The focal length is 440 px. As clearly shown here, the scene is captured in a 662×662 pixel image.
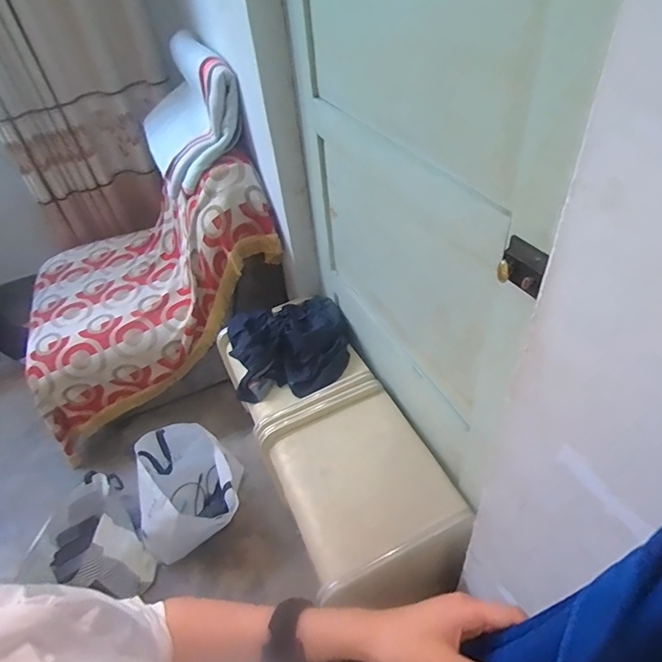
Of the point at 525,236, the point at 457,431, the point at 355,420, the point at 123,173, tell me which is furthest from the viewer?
the point at 123,173

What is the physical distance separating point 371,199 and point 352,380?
522 mm

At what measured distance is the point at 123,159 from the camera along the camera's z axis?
6.763 feet

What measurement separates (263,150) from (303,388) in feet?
2.398

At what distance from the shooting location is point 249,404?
1.305 meters

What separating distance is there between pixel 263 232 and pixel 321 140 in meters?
0.456

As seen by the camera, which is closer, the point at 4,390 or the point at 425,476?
the point at 425,476

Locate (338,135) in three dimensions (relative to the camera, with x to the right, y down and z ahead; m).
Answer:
(0.017, -0.485, 1.099)

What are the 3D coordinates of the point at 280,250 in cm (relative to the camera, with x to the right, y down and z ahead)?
(-17.9, -28.7, 157.5)

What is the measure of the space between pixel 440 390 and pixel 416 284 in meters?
0.258

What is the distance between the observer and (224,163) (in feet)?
4.827

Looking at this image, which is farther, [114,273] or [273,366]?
[114,273]

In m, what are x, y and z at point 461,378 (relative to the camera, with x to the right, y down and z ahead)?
(0.270, 0.098, 0.915)

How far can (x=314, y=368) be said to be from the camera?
1339 millimetres

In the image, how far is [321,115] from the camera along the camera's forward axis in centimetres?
110.3

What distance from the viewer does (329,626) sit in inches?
13.90

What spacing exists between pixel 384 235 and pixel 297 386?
0.514 meters

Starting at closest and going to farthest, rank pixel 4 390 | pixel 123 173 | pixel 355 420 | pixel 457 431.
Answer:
1. pixel 457 431
2. pixel 355 420
3. pixel 4 390
4. pixel 123 173

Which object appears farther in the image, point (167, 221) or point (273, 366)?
point (167, 221)

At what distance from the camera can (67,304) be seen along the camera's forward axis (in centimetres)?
168.9

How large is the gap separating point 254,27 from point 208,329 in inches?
38.46

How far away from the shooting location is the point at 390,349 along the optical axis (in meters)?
1.255

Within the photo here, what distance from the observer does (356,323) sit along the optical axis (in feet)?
4.563
